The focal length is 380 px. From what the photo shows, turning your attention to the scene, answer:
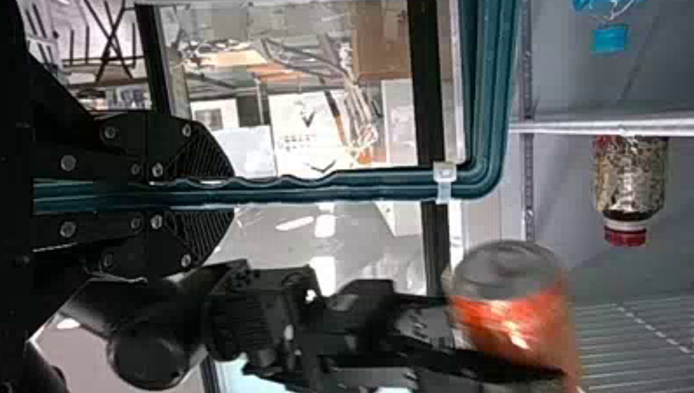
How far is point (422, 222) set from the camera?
1.32 metres

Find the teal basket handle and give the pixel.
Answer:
(366, 180)

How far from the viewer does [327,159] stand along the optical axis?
50.52 inches

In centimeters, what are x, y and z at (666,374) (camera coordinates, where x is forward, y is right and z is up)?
(49.4, 42.6, -23.8)

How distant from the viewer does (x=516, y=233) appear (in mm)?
608

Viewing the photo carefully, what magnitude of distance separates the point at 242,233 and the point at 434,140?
2.435ft

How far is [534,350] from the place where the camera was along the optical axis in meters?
0.19

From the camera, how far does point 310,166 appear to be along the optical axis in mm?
1293

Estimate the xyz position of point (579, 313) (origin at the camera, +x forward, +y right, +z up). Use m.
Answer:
(0.591, 0.369, -0.186)

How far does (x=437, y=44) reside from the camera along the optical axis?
117.3 centimetres

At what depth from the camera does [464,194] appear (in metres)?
0.18

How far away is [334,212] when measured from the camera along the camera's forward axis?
52.90 inches
